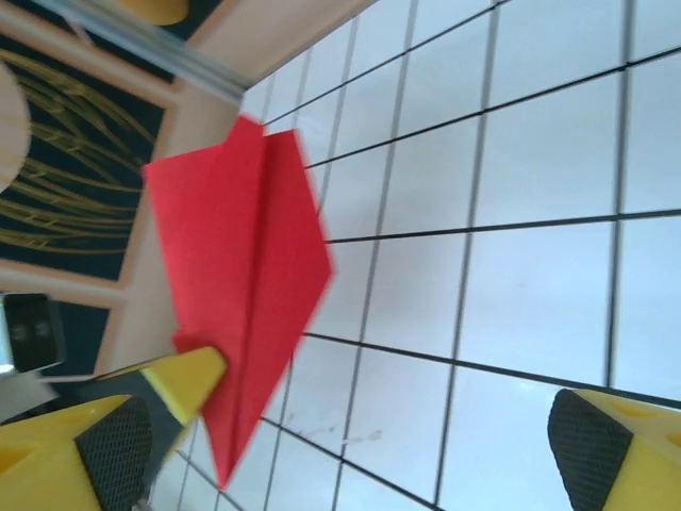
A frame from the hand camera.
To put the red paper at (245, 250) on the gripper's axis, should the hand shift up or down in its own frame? Down
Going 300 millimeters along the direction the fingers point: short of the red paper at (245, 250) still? No
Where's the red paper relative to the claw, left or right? Left
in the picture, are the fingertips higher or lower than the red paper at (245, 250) Lower
